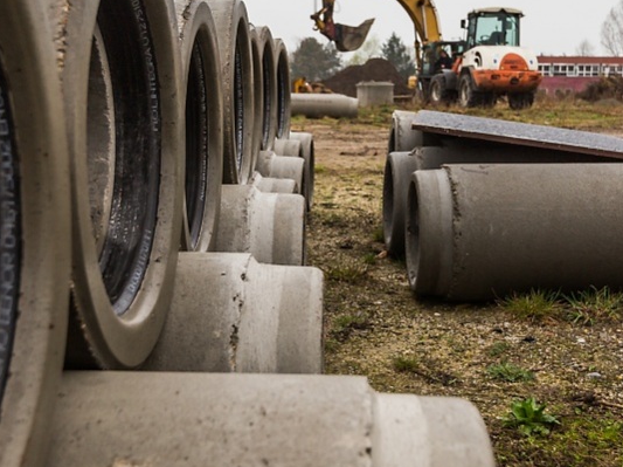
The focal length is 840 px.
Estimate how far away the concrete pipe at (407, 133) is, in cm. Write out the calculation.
Edge pixels: (405, 110), (405, 151)
Real span: about 34.6 cm
Span in the image = 151 - 110 = 41 px
Distance from the camera = focal length * real span / span in the image = 840 * 34.6 / 41 = 708.9 cm
